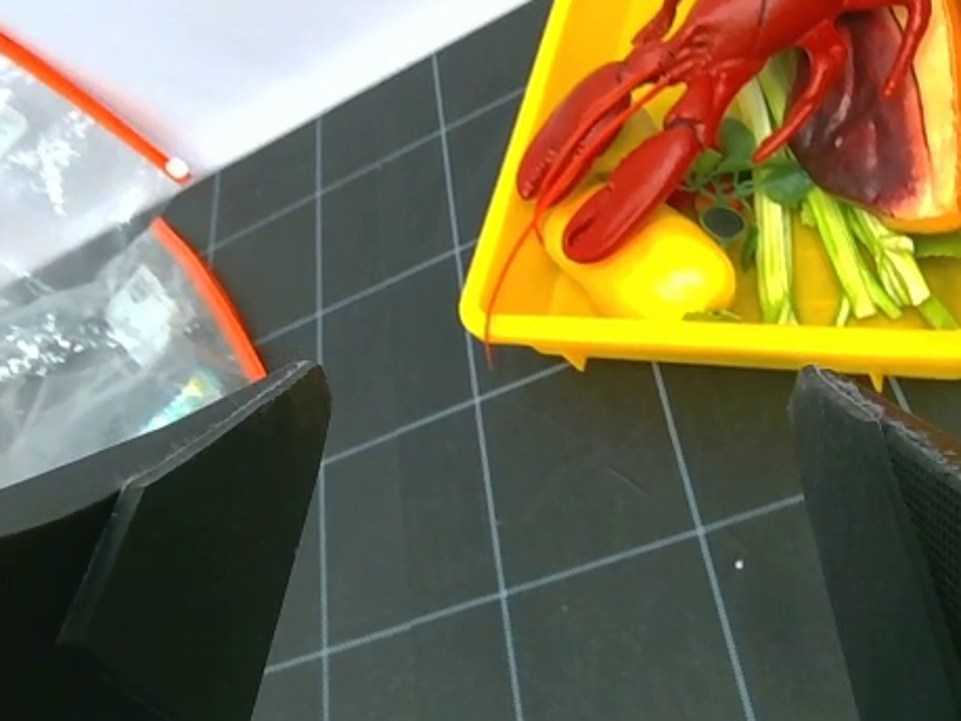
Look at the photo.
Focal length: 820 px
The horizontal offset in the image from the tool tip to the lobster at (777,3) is 92 millimeters to the right.
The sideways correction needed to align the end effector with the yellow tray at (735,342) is 72 millimeters to the right.
